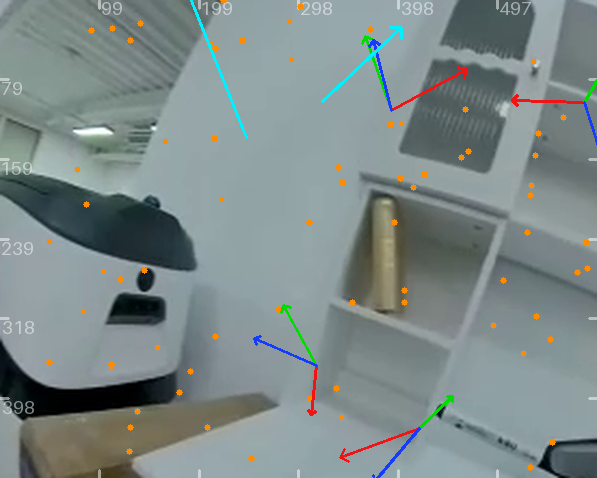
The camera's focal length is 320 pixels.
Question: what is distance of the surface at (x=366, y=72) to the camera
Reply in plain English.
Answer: From the lens, the surface at (x=366, y=72) is about 110 cm away.

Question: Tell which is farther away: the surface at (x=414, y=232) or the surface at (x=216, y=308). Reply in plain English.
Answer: From the camera's viewpoint, the farther of the surface at (x=414, y=232) and the surface at (x=216, y=308) is the surface at (x=216, y=308).

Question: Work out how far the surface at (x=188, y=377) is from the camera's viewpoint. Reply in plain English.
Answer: The surface at (x=188, y=377) lies at roughly 108 cm from the camera.

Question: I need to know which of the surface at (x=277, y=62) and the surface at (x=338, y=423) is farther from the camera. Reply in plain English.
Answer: When the surface at (x=277, y=62) and the surface at (x=338, y=423) are compared by camera distance, the farther is the surface at (x=277, y=62).

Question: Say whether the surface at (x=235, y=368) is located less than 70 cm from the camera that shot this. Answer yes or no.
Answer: no

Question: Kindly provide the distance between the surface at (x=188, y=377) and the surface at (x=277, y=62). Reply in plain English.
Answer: The distance from the surface at (x=188, y=377) to the surface at (x=277, y=62) is 122 cm.

